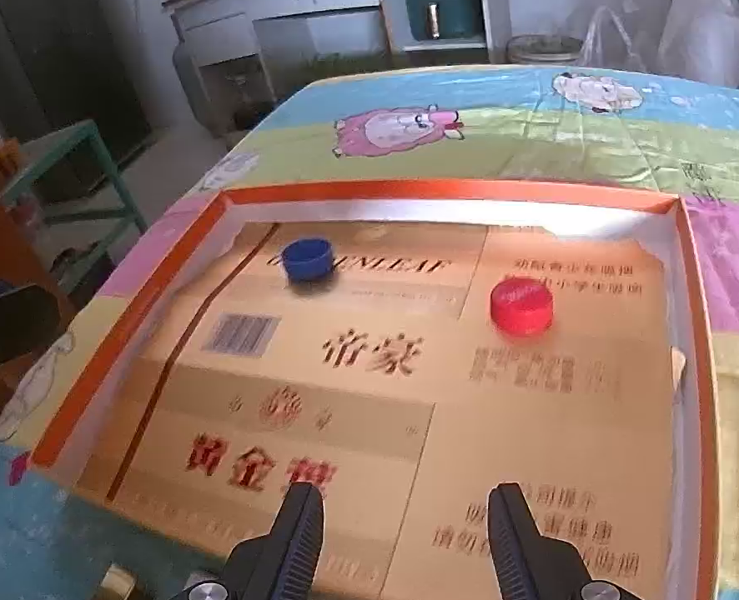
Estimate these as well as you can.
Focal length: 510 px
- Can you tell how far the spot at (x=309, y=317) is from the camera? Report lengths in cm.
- Roughly 27.1 centimetres.
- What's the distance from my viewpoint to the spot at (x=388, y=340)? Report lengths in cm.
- Roughly 24.7 centimetres.
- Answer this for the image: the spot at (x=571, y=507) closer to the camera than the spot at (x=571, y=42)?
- Yes.
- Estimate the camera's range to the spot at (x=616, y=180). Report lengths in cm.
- Roughly 32.3 centimetres.
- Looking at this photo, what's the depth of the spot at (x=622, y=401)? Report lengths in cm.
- Roughly 19.6 centimetres.
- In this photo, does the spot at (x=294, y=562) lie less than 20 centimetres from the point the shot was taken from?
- Yes.
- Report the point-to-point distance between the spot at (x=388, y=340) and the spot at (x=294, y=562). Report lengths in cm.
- Roughly 16.5 centimetres.
